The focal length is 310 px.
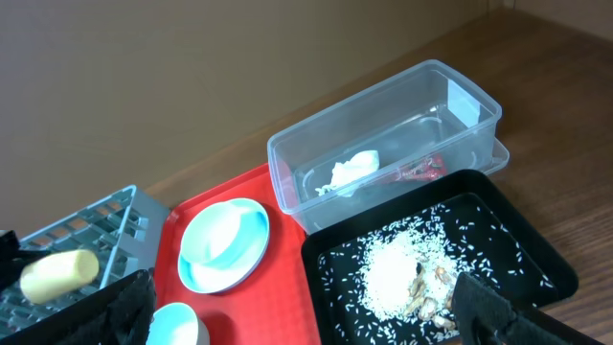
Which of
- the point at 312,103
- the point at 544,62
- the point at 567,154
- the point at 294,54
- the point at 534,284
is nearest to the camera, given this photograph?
the point at 534,284

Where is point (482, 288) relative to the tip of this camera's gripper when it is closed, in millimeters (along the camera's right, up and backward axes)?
(46, 4, 15)

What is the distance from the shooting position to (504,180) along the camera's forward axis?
42.8 cm

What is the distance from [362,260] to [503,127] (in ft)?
1.003

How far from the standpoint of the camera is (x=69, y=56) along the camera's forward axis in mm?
593

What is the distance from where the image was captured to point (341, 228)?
1.484 ft

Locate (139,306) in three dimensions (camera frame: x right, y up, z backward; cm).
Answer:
(-4.6, -3.7, -8.6)

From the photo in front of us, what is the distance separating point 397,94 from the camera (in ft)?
1.747

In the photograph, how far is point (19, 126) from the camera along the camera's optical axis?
66.0cm

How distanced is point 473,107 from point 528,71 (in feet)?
0.651

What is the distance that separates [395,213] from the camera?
1.472ft

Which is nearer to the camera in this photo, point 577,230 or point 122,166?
point 577,230

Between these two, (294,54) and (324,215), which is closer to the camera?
(324,215)

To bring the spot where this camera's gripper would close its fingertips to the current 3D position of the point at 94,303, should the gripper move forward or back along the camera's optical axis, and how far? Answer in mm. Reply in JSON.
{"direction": "back", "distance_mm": 25}

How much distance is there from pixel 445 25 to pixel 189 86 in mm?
595

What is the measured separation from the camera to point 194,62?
0.649 metres

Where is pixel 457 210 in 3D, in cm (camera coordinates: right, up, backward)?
(21.3, -5.3, -42.8)

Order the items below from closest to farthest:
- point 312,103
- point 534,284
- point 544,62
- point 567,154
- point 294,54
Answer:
point 534,284
point 567,154
point 544,62
point 294,54
point 312,103

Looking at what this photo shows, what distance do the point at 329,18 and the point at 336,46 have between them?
0.203 ft

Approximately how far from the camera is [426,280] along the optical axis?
14.87 inches

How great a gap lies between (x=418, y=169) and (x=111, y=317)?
41.1 centimetres

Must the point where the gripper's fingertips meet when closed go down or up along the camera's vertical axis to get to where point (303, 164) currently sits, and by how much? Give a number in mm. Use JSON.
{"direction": "up", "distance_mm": 49}

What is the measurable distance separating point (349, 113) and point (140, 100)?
460 mm

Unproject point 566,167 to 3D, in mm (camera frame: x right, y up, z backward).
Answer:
(347, 6, -406)

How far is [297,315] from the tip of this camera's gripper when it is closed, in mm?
365

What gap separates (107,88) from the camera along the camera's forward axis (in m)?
0.646

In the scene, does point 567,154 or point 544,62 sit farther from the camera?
point 544,62
